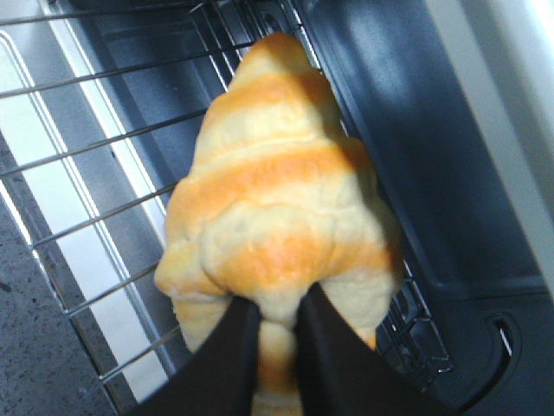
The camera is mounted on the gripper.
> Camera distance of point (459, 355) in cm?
Depth: 26.8 centimetres.
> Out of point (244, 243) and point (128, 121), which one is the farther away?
That would be point (128, 121).
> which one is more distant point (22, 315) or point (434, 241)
The more distant is point (434, 241).
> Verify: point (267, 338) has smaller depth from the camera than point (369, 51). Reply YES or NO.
YES
